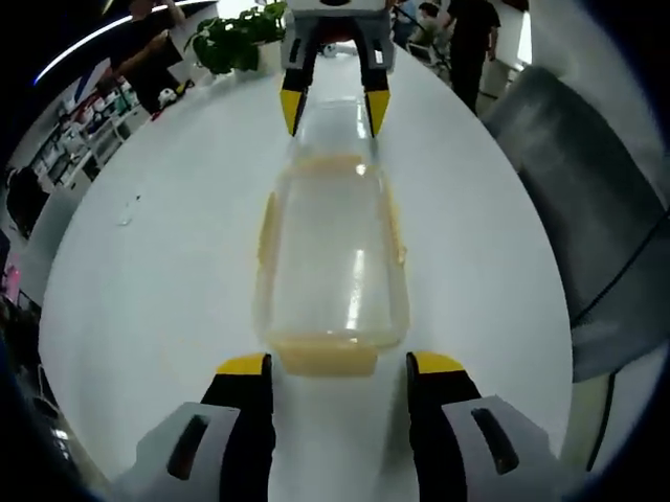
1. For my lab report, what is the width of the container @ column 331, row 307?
0.121 m.
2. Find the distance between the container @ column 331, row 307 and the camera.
0.156 m.
